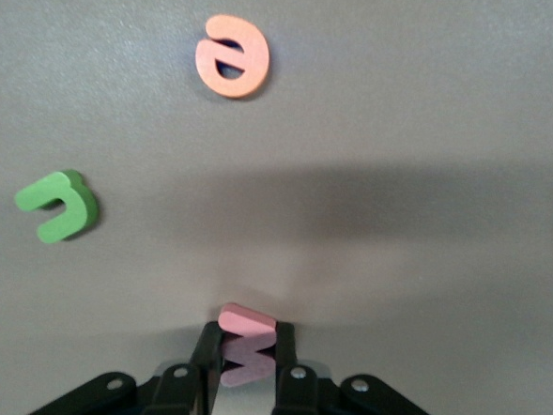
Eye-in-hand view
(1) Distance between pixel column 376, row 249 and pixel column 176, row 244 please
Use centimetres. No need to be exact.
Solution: around 8 centimeters
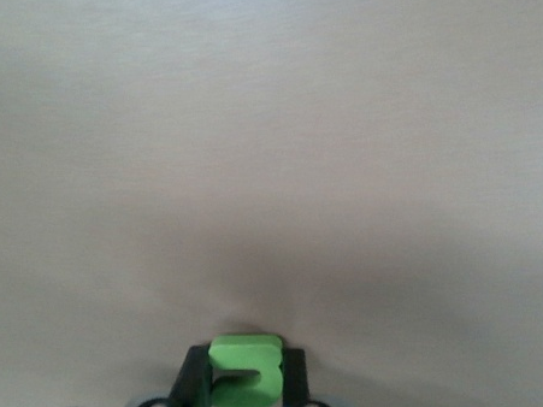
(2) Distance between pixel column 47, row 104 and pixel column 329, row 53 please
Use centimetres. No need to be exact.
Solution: around 9 centimeters
